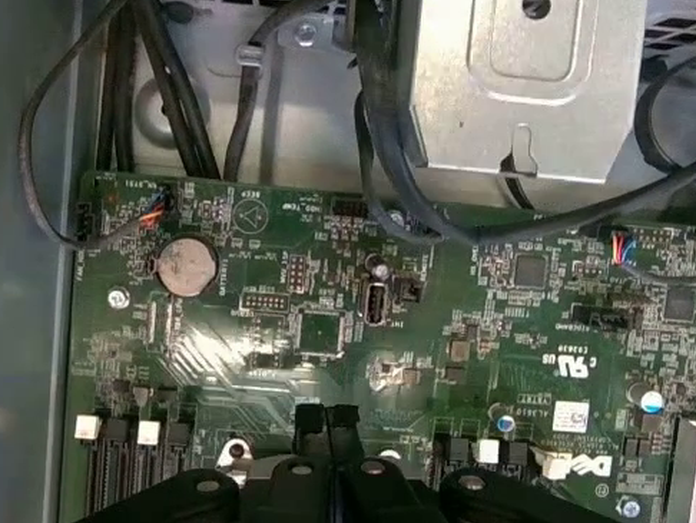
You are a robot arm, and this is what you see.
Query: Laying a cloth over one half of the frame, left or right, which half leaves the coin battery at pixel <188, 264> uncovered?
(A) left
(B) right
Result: B
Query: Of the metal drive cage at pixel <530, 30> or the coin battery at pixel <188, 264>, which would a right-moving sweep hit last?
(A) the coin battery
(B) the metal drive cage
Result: B
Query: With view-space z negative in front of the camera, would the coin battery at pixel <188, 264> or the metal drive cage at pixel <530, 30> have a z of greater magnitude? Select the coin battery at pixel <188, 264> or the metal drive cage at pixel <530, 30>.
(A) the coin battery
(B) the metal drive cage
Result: A
